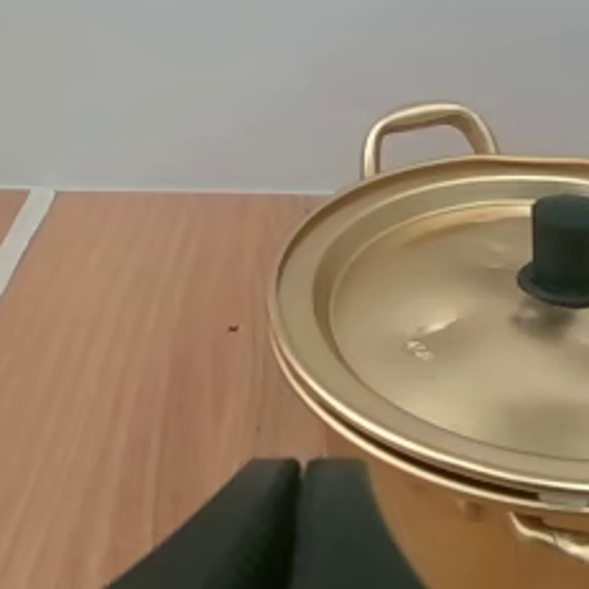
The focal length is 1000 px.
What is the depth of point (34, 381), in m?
0.361
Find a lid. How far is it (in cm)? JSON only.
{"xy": [585, 327], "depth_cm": 26.8}
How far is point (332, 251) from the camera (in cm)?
30.7
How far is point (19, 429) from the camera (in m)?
0.339
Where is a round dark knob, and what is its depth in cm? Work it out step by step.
Position in the image: (567, 276)
Edges: (566, 195), (566, 304)
Span in pixels = 304 - 195 = 109 px
Real span ~ 3.1 cm
Depth = focal length * real span / span in pixels = 1000 * 3.1 / 109 = 28.4 cm
